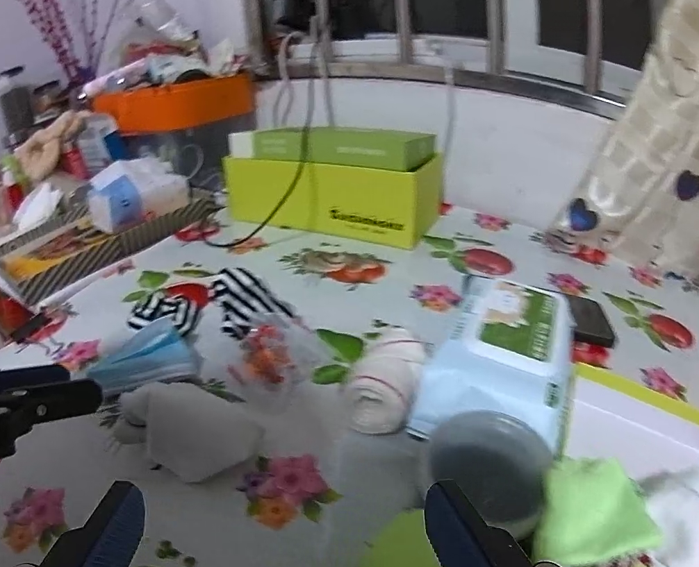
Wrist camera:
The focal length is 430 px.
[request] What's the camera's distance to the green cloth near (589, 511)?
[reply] 17.5 cm.
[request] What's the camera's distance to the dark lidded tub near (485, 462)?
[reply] 18.6 cm.
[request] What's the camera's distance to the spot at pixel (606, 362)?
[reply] 34.2 cm.
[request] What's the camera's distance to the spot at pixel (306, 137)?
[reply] 49.4 cm.
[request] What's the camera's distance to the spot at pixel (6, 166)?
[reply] 64.2 cm.
